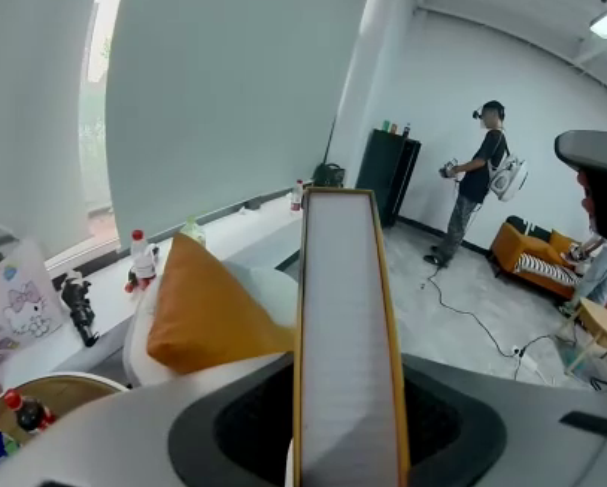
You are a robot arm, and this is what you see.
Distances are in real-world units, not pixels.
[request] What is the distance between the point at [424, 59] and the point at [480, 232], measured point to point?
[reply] Around 2.191 m, point to point.
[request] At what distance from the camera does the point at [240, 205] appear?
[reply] Close to 1.270 m.
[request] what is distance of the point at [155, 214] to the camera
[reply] Close to 0.737 m.
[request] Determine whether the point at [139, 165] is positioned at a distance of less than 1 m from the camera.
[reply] yep
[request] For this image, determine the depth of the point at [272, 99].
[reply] Roughly 1.007 m.
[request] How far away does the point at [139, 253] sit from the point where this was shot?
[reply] About 0.577 m from the camera.
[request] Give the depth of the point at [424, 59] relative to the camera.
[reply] About 1.864 m.
